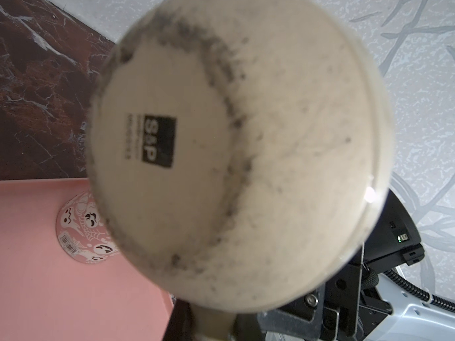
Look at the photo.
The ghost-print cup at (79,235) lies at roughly 246 mm from the camera.
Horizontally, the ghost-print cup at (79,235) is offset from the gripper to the left.
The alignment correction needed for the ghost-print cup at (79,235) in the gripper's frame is 155 mm to the left and 76 mm down.
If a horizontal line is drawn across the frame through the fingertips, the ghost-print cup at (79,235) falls above it.
